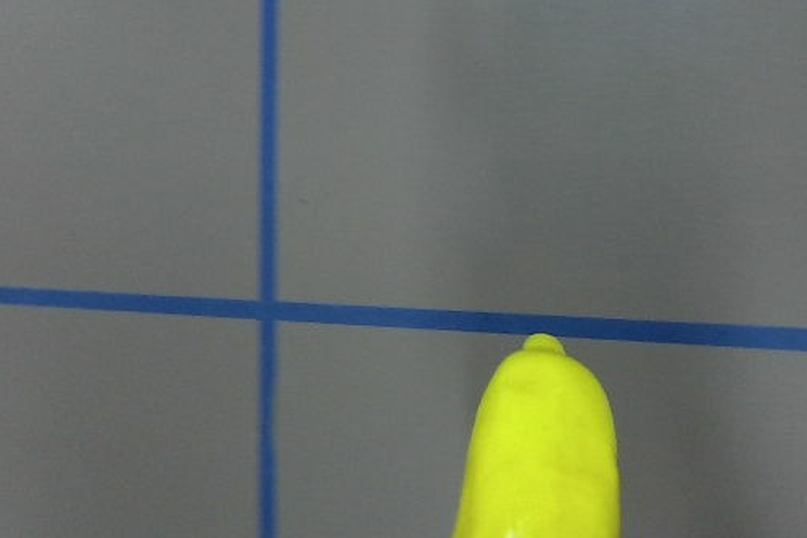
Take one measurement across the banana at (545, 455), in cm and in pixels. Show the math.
Real size: about 3.6 cm
Edges: (467, 455), (616, 455)
Size in the image = 616 - 467 = 149 px
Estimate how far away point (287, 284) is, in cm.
39.8
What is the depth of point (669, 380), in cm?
34.4
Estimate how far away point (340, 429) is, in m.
0.387
